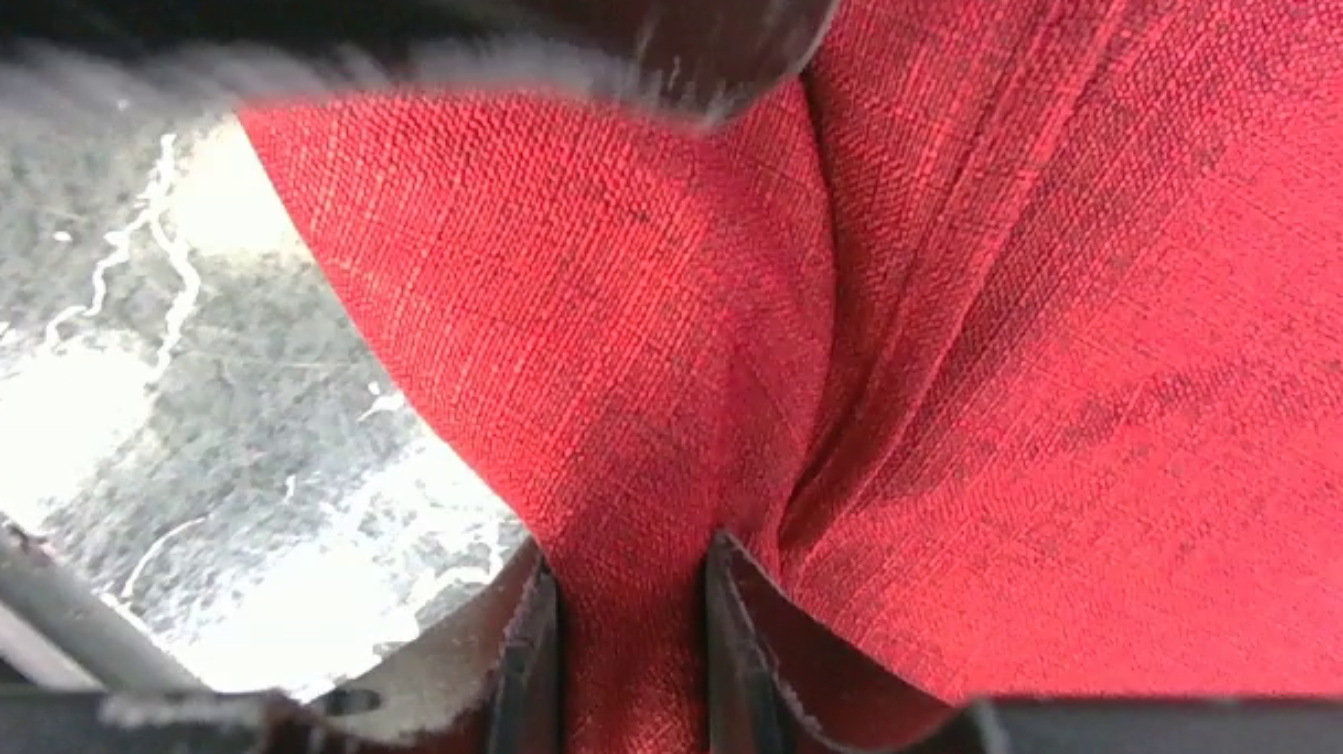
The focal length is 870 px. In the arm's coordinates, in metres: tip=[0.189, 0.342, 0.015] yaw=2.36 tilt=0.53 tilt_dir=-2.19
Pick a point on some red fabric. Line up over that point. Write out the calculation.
Red fabric: at (969, 327)
Where the gripper would land: (636, 547)
Gap right in the picture: about 0.050 m
Gap up in the picture: about 0.040 m
Picture right, in the arm's axes = (cos(yaw), sin(yaw)) = (cos(2.36), sin(2.36)) = (-0.710, 0.704)
Picture up, in the arm's axes = (-sin(yaw), cos(yaw)) = (-0.704, -0.710)
Move = gap right * picture right + gap up * picture up = 0.050 * (-0.710, 0.704) + 0.040 * (-0.704, -0.710) = (-0.064, 0.007) m
Target = tip + move = (0.189, 0.342) + (-0.064, 0.007) = (0.125, 0.349) m
Length of the move = sqrt((-0.064)^2 + 0.007^2) = 0.064 m
Lined up to begin with (within 0.02 m)? 0.064 >= 0.02, so no
